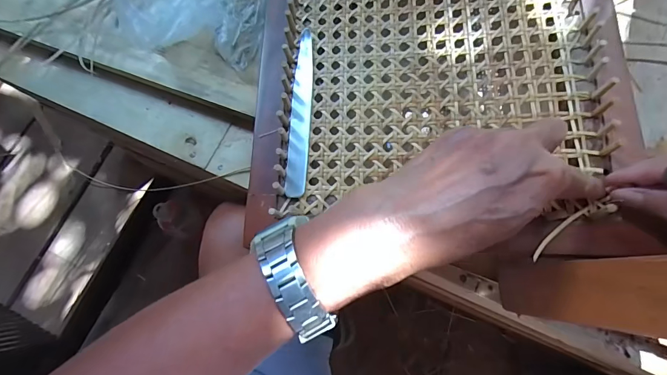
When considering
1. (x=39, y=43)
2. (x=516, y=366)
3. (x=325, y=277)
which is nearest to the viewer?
(x=325, y=277)

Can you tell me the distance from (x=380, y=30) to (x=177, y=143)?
0.228m

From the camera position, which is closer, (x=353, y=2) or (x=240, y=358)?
(x=240, y=358)

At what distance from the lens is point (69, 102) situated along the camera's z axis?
1.228 ft

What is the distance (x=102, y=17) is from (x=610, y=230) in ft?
1.631

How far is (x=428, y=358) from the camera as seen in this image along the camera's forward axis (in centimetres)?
75.6

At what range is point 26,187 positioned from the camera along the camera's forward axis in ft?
3.097

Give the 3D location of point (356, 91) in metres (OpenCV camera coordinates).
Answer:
(0.019, -0.082, 0.291)

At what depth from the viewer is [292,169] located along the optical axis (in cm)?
27.8

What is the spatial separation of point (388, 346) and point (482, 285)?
1.712 ft

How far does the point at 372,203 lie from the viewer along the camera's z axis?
18.0 cm

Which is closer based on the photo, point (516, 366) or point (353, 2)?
point (353, 2)

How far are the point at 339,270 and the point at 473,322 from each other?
73.7 centimetres

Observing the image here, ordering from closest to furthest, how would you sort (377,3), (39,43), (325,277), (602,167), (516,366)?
(325,277) < (602,167) < (377,3) < (39,43) < (516,366)

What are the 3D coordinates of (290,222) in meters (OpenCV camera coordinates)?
(-0.026, 0.021, 0.203)

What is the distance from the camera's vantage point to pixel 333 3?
12.49 inches

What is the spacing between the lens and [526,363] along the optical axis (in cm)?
74.0

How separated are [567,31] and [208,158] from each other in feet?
1.117

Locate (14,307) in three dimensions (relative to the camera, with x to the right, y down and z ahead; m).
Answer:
(-0.779, 0.294, 0.838)

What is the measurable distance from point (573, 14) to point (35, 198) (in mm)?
1203

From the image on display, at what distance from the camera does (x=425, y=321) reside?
0.773 meters

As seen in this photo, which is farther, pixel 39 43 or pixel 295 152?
pixel 39 43

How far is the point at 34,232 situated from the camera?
0.923 metres
